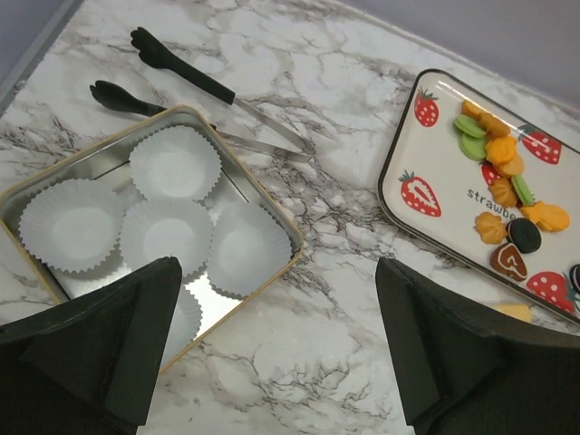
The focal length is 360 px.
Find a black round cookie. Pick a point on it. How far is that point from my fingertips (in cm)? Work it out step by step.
Where the fingertips would meet: pixel (276, 266), depth ~ 14.9 cm
Black round cookie: pixel (524, 235), depth ~ 44.4 cm
Forward = object depth - fingertip depth = 44.4 - 14.9 = 29.5 cm
Right of the fingertips ~ 29.9 cm
Down from the fingertips ~ -0.2 cm
Total distance = sqrt(forward**2 + right**2 + down**2) = sqrt(29.5**2 + 29.9**2 + (-0.2)**2) = 42.0 cm
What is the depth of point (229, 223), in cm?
35.6
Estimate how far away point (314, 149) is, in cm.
42.2
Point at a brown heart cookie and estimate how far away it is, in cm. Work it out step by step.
Location: (506, 262)
Edges: (496, 249), (525, 278)
Size in pixels = sqrt((525 - 496)**2 + (278 - 249)**2) = 41 px
Physical size ~ 4.9 cm
Depth = focal length * physical size / size in pixels = 360 * 4.9 / 41 = 43.0 cm
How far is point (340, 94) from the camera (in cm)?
46.2
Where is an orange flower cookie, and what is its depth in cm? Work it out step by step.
Location: (490, 227)
Edges: (483, 213), (498, 244)
Size in pixels = sqrt((498 - 483)**2 + (244 - 213)**2) = 34 px
Physical size ~ 4.2 cm
Depth = focal length * physical size / size in pixels = 360 * 4.2 / 34 = 44.5 cm
